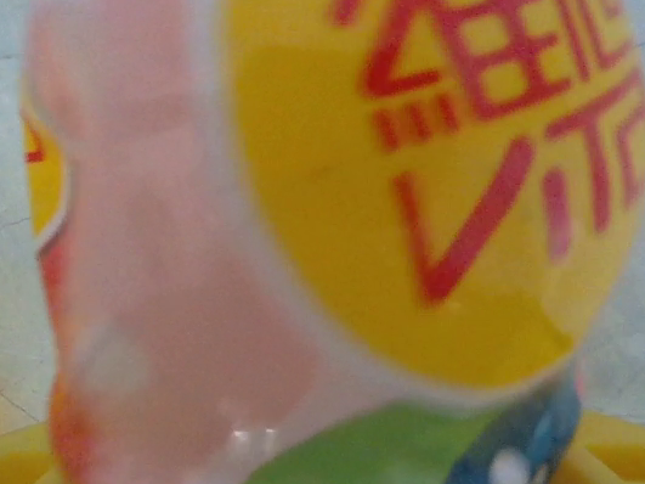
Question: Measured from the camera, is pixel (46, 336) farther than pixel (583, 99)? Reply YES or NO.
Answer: YES

